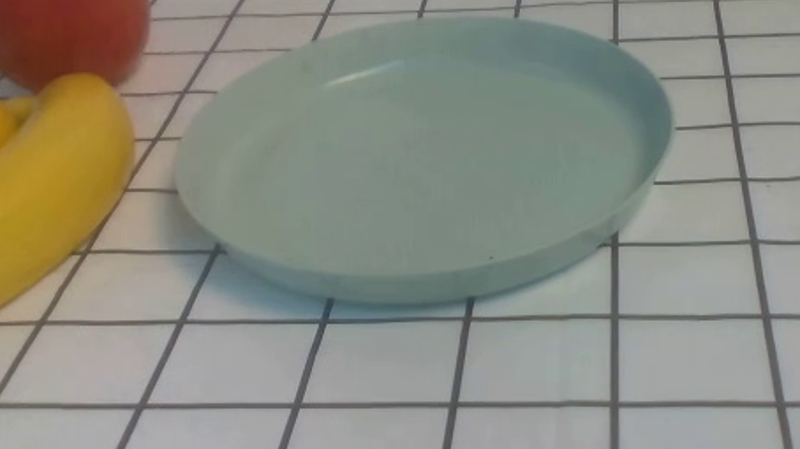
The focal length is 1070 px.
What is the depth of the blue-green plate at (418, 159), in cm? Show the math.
Real size ≈ 17.9 cm
Edges: (177, 161), (659, 161)
Size in the image = 659 - 177 = 482 px
Distance = focal length × real size / size in the image = 1070 × 17.9 / 482 = 39.7 cm
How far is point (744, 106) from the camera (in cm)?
44.2
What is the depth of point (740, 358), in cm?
32.7
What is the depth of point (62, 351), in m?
0.347
